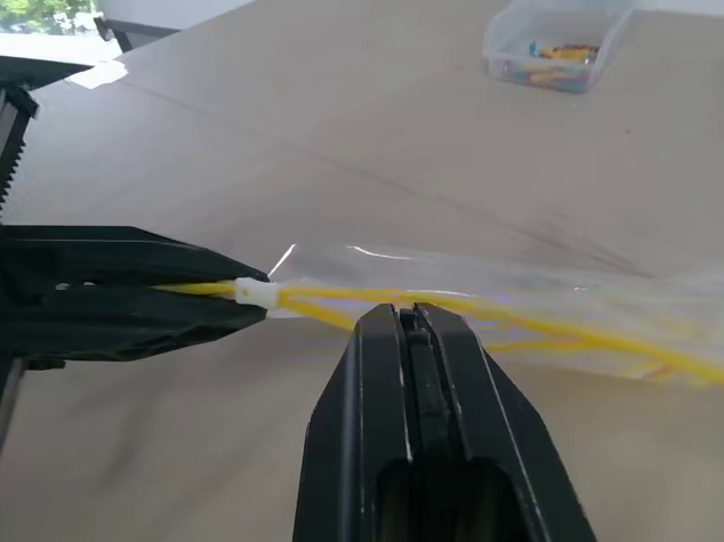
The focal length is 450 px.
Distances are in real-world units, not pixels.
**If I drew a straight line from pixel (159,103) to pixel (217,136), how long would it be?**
around 12.2 cm

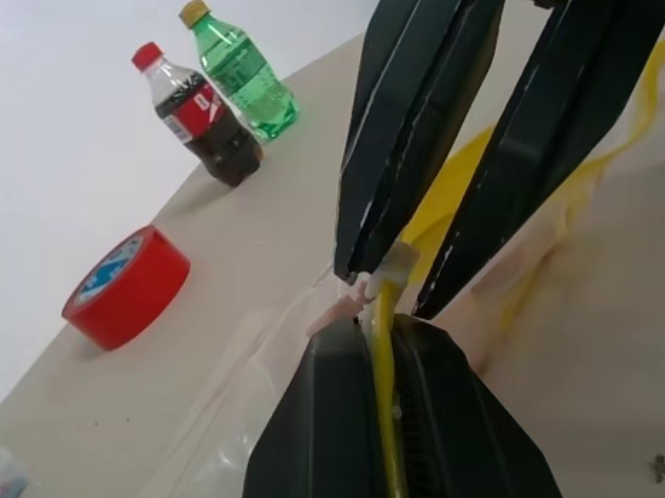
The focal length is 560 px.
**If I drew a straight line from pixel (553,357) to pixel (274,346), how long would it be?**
around 14.9 cm

